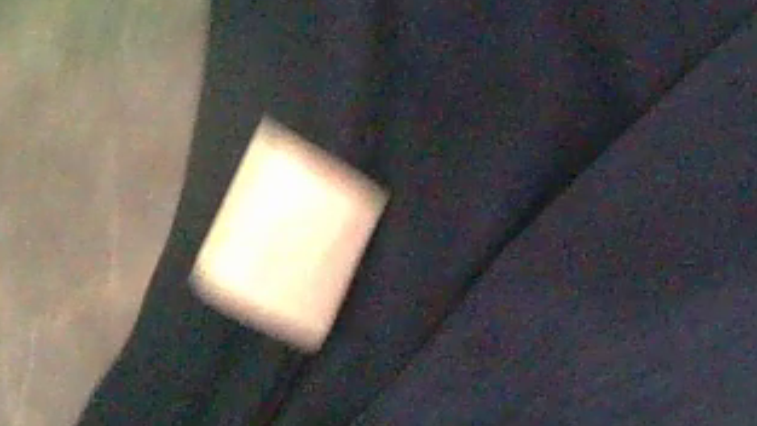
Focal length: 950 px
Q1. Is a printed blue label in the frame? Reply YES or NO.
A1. NO

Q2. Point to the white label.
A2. column 291, row 231

